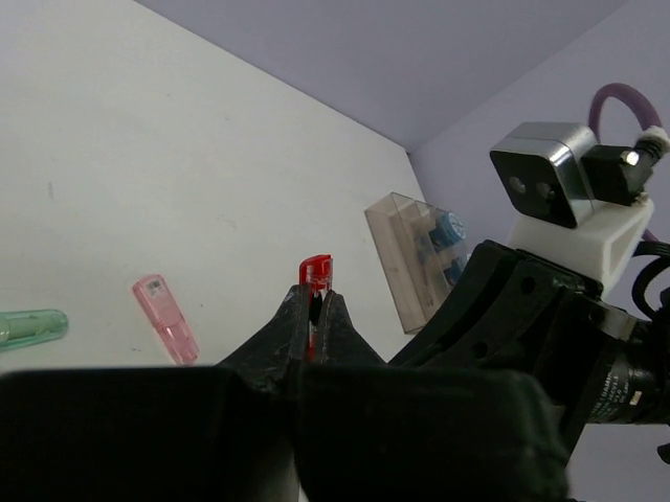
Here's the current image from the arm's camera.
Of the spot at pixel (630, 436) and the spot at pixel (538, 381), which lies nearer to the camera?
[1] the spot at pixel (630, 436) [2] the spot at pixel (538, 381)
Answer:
[2] the spot at pixel (538, 381)
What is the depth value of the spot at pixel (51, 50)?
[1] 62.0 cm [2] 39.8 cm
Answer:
[2] 39.8 cm
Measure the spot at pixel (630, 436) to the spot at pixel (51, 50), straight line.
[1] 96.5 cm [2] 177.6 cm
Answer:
[1] 96.5 cm
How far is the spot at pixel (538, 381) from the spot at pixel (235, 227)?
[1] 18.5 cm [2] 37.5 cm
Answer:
[2] 37.5 cm
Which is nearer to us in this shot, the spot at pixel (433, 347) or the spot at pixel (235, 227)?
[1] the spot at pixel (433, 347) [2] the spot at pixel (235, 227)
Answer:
[1] the spot at pixel (433, 347)
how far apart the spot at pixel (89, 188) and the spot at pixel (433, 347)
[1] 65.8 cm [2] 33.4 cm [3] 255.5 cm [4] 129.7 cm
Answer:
[2] 33.4 cm
